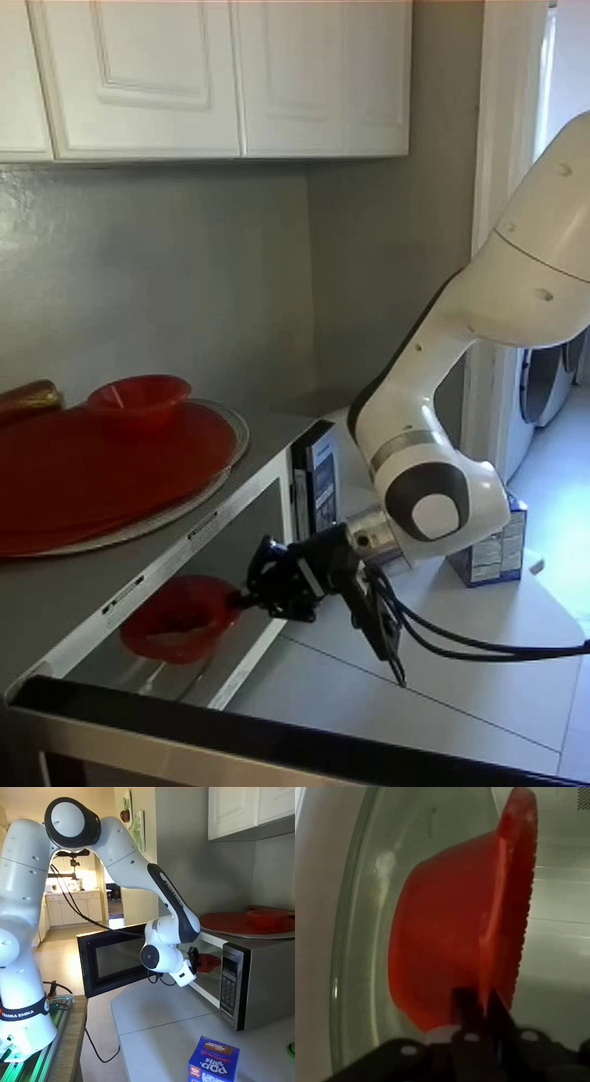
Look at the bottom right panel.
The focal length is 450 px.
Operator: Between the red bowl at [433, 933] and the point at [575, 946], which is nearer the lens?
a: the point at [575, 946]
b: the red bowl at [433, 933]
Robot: b: the red bowl at [433, 933]
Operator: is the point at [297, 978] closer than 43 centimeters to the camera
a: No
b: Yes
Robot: b: Yes
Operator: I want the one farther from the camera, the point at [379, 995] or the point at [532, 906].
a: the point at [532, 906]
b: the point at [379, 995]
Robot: a: the point at [532, 906]
